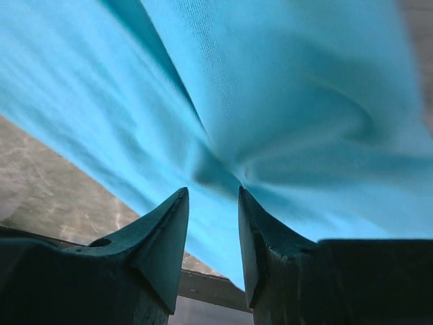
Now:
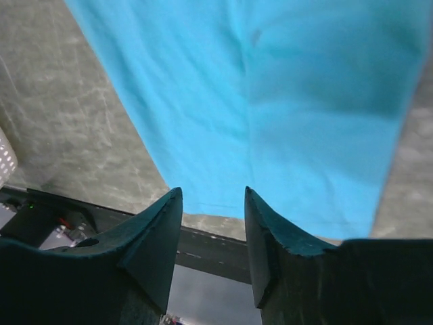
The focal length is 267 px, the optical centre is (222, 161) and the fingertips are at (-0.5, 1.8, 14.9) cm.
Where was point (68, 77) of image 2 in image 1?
out of view
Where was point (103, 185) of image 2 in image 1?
[59, 225]
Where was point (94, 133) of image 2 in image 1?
[32, 184]
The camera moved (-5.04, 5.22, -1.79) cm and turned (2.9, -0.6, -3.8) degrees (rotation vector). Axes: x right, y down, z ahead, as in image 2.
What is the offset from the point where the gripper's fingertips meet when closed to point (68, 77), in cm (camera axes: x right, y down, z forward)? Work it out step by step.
Match in image 1: out of view, so can't triangulate
Depth ~ 22.9 cm
Right of the camera = (x - centre x) * depth / focal length = (68 - 222) * 22.9 / 267 = -13.2 cm
Down from the camera = (y - centre y) * depth / focal length = (77 - 161) * 22.9 / 267 = -7.2 cm
Offset = (right, down, depth) - fingertips = (-13.2, -7.2, 22.9) - (-0.5, 1.8, 14.9) = (-12.7, -9.0, 8.0) cm
Between the fingers? no
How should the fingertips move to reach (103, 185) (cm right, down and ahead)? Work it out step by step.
Match in image 1: (59, 225)
Lens distortion: small
With the camera's turn undone = (59, 225) rotated by (-2.9, 0.6, 3.8) degrees = (56, 228)
Shift in x = 56 - 103 = -47 px
Pixels from centre = 56 - 222 = -166 px
Depth = (focal length * move right - pixels from centre * move ahead) / shift = (267 * (-5.04) - (-166) * (-1.79)) / (-47) = (-1345.68 - 297.14) / (-47) = -1642.82 / (-47) = 35.0 cm
Right of the camera = (x - centre x) * depth / focal length = (103 - 222) * 35.0 / 267 = -15.6 cm
Down from the camera = (y - centre y) * depth / focal length = (185 - 161) * 35.0 / 267 = 3.1 cm
Offset = (right, down, depth) - fingertips = (-15.6, 3.1, 35.0) - (-0.5, 1.8, 14.9) = (-15.1, 1.3, 20.1) cm
Between the fingers? no
